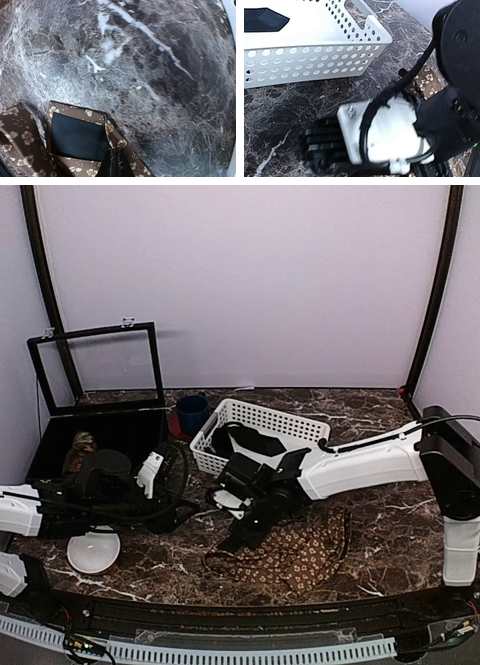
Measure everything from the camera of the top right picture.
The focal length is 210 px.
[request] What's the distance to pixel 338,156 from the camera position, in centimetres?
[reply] Around 11.7 centimetres
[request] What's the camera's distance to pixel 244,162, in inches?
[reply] Around 7.2 inches
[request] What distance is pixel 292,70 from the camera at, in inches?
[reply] Around 9.7 inches
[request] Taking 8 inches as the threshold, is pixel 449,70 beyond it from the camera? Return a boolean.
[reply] False
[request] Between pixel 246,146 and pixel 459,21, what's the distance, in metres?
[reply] Around 0.218 metres
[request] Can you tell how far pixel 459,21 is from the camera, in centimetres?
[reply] Around 8.9 centimetres
